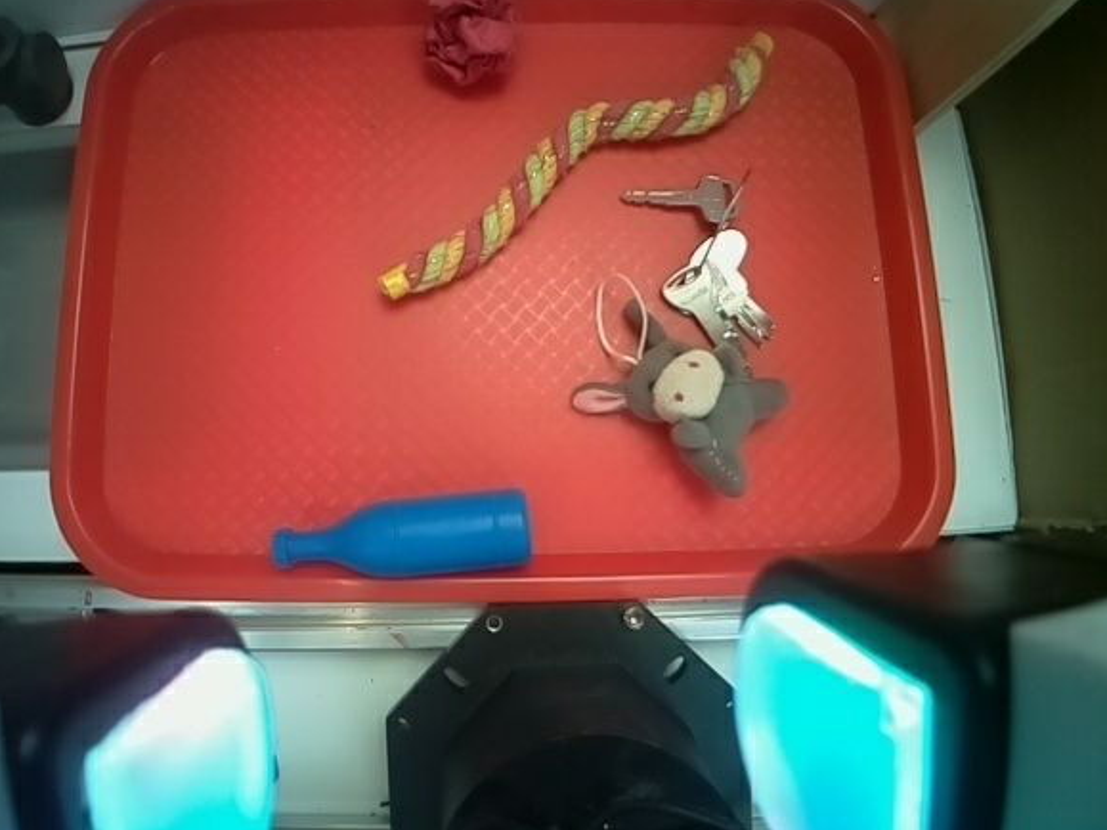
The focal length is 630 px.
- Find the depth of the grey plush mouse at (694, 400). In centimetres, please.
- The grey plush mouse at (694, 400) sits about 25.9 centimetres away.
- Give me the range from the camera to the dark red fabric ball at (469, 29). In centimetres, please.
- 28.5 centimetres.
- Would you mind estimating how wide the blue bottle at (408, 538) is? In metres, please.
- Best guess: 0.031 metres.
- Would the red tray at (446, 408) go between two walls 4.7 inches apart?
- nope
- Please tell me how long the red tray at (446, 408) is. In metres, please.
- I'd guess 0.408 metres.
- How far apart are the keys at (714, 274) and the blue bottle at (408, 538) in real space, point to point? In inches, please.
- 7.2 inches
